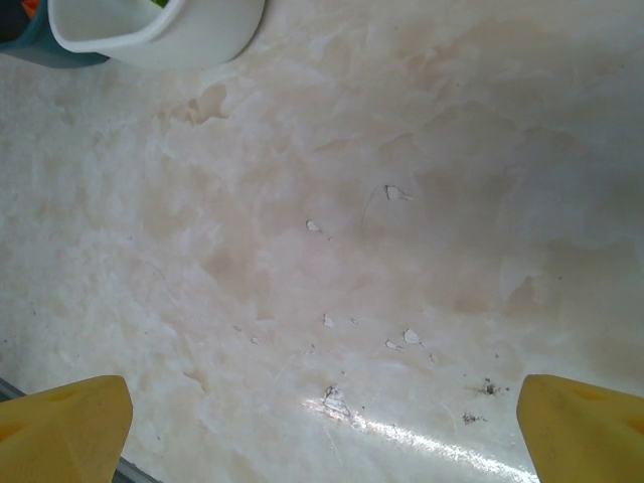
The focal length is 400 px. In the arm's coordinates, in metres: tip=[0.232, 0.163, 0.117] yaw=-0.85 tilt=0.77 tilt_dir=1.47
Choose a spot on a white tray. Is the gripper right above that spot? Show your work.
White tray: at (161, 30)
Where the gripper would land: (451, 338)
Offset right in the picture ≈ -0.124 m
Offset up in the picture ≈ 0.156 m
Picture right, in the arm's axes = (cos(yaw), sin(yaw)) = (cos(-0.85), sin(-0.85)) = (0.660, -0.751)
Picture up, in the arm's axes = (-sin(yaw), cos(yaw)) = (0.751, 0.660)
Move = offset right × picture right + offset up × picture up = -0.124 × (0.660, -0.751) + 0.156 × (0.751, 0.660) = (0.035, 0.196) m
New position = tip + move = (0.232, 0.163) + (0.035, 0.196) = (0.267, 0.359) m
Distance to move = √(0.035² + 0.196²) = 0.199 m
Lined up (within 0.02 m)? 0.199 ≥ 0.02, so no
